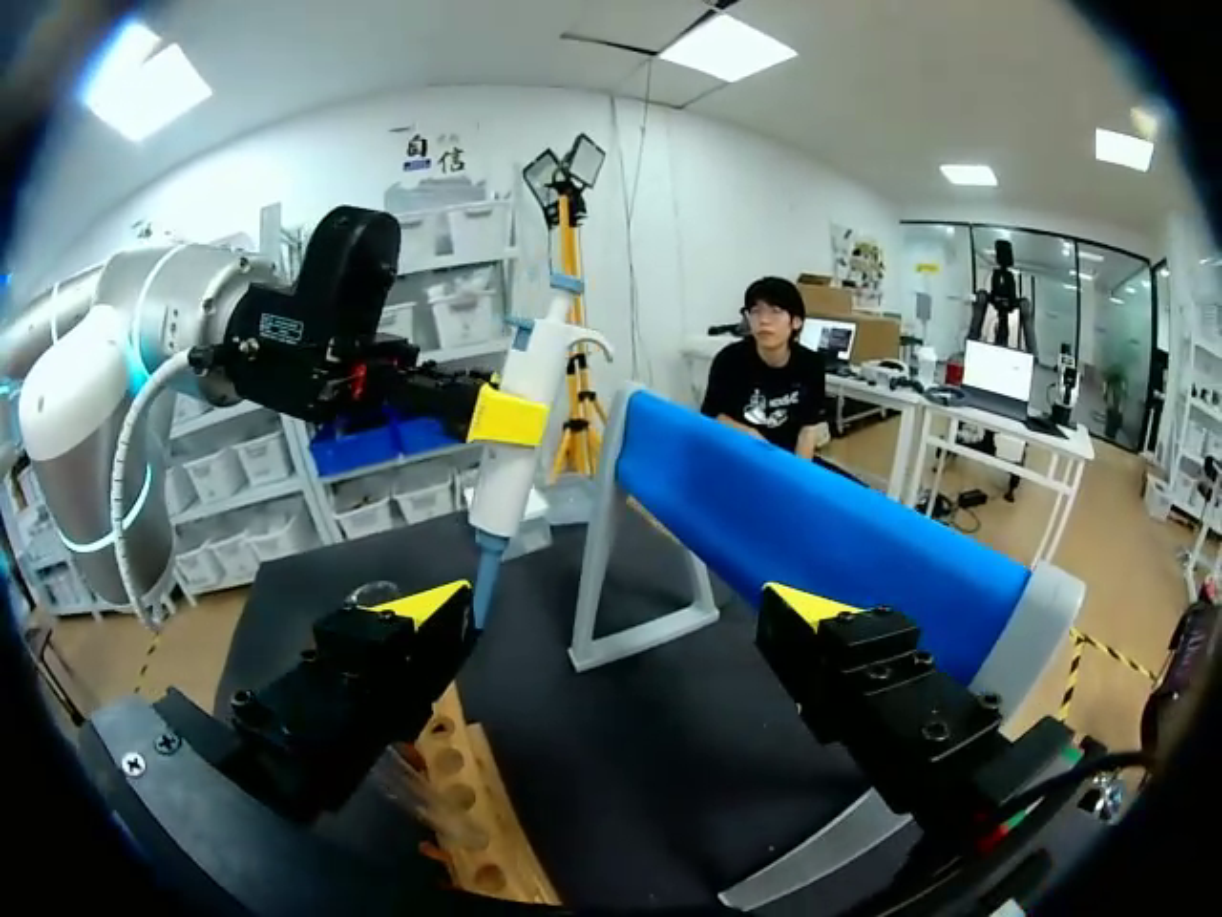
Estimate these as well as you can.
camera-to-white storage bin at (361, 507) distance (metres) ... 1.772
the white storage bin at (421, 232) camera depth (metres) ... 1.438
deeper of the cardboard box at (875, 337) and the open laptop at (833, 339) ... cardboard box
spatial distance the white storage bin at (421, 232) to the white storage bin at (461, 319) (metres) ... 0.462
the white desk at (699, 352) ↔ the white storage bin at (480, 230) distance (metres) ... 1.402
